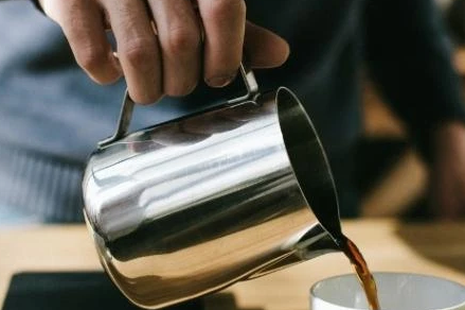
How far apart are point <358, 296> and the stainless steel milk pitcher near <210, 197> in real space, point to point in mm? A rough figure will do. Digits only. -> 124
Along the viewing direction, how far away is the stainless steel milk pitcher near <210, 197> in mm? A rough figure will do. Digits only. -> 861
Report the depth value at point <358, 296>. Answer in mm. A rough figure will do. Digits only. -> 934
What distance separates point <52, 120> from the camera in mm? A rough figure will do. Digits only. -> 1376
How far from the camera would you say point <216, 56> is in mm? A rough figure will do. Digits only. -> 863
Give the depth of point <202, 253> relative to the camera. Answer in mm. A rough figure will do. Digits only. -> 867
